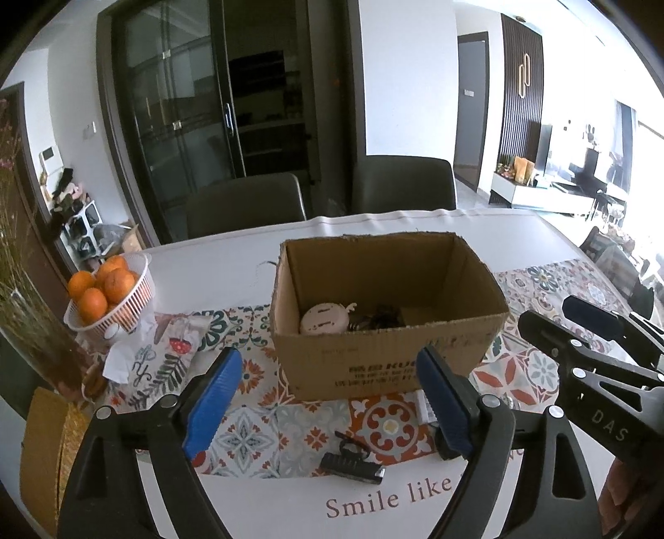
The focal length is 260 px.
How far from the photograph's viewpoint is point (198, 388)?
0.081 meters

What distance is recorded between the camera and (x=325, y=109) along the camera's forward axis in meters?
1.310

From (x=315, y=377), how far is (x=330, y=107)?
157.4 centimetres

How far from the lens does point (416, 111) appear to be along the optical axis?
3.840 ft

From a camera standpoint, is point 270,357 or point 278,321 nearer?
point 278,321

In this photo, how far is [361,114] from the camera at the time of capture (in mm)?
1163

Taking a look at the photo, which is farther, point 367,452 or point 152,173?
point 152,173

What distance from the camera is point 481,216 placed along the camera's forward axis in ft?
2.167

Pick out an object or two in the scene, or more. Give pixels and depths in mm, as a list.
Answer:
- white table [233,265]: 544 mm
- open cardboard box [386,369]: 248 mm
- patterned cloth [166,353]: 305 mm
- small black gadget [353,462]: 222 mm

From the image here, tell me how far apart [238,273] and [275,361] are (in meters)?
0.239

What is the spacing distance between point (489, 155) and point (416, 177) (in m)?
2.312

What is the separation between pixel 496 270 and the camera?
474mm

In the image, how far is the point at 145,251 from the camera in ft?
2.105

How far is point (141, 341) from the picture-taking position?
287 millimetres

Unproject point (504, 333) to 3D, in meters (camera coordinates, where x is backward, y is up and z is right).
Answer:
(-0.355, -0.088, 0.300)

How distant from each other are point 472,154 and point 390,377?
3919 mm

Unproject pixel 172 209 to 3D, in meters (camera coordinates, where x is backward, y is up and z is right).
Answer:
(-1.489, 0.508, -1.090)
